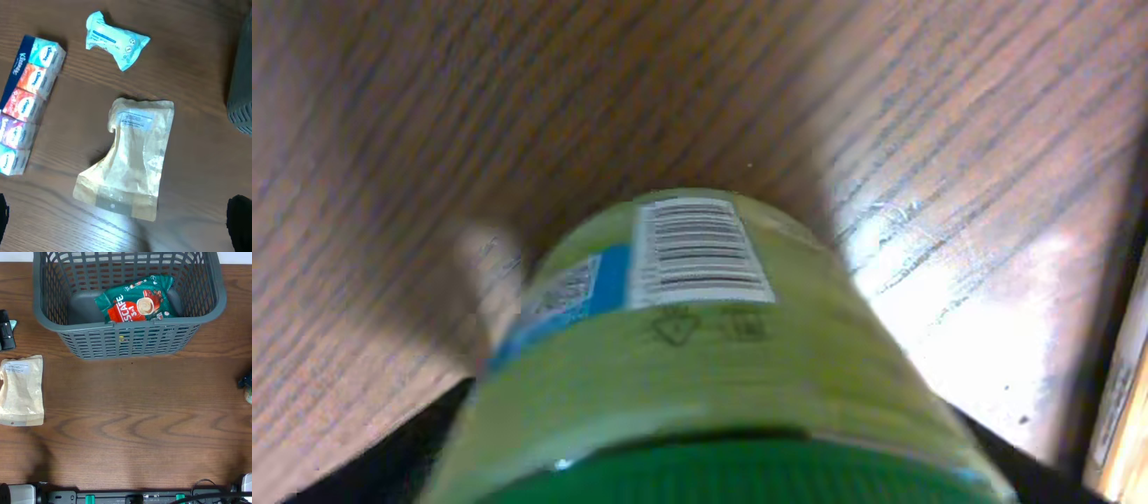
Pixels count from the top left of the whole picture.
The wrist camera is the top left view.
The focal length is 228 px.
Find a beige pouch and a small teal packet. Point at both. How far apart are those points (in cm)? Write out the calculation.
Beige pouch: at (129, 157), depth ≈ 41.1 cm
Small teal packet: at (116, 40), depth ≈ 42.9 cm
Gap across the image ≈ 21.9 cm
Depth gap = 42.9 − 41.1 = 1.8 cm
Distance = √(gap across the image² + depth gap²) = √(21.9² + 1.8²) = 22.0 cm
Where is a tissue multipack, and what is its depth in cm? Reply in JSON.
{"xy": [24, 105], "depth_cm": 42.4}
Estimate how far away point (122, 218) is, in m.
0.443
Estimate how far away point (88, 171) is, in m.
0.404
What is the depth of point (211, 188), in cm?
42.5
